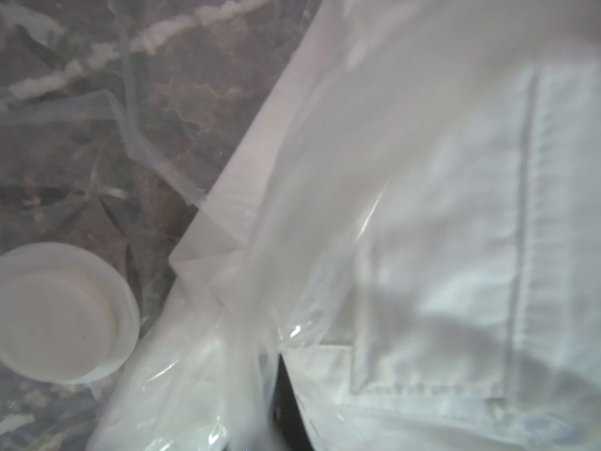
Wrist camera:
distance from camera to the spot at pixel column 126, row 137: 8.9 cm
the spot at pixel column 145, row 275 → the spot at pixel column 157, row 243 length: 1.5 cm
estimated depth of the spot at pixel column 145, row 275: 10.2 cm
